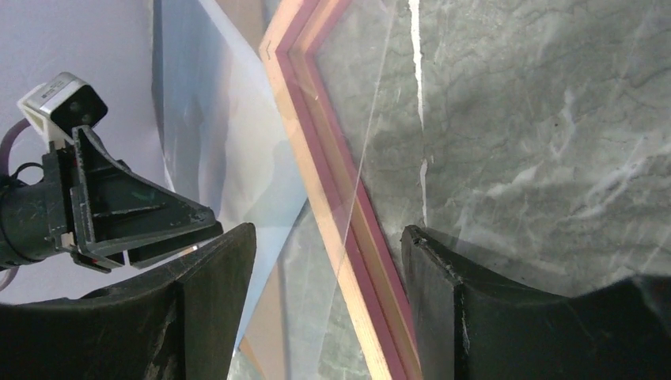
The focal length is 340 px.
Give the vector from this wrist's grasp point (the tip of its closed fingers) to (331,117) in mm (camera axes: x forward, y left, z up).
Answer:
(34, 0, 57)

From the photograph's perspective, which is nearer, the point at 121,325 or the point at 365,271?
the point at 121,325

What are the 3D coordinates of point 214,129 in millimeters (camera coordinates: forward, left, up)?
(322, 119, 55)

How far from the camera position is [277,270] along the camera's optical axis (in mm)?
261

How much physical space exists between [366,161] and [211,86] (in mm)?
211

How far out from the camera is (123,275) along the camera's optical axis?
1.744 ft

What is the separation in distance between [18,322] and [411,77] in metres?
0.136

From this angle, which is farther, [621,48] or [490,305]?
[621,48]

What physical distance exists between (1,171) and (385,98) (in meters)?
0.298

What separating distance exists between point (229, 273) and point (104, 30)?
21.93 inches

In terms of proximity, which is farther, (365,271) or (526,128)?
(365,271)

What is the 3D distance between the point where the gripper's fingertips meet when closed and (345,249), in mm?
16

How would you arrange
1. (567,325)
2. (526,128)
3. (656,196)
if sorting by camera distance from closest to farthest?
(567,325)
(656,196)
(526,128)

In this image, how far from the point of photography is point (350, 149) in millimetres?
179

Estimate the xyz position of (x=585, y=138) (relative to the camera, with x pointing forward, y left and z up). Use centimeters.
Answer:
(9.7, -6.9, 1.4)

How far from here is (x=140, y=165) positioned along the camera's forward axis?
54.0 centimetres

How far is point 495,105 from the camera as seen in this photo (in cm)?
11.6

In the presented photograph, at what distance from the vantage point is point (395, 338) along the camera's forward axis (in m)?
0.154

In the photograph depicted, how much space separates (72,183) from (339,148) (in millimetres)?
210

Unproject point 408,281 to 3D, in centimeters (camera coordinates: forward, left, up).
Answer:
(13.4, -2.6, -3.6)

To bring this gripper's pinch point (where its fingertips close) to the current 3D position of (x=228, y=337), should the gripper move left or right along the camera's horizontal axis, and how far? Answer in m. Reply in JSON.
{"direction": "left", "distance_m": 0.032}

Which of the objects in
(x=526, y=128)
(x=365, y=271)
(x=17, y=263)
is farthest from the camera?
(x=17, y=263)

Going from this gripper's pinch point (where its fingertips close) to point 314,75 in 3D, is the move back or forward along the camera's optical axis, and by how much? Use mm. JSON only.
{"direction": "forward", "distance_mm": 41}

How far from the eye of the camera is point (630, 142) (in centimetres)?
8.9

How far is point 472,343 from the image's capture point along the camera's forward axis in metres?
0.070

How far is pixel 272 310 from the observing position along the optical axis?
276 millimetres

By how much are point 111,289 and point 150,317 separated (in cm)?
1.9
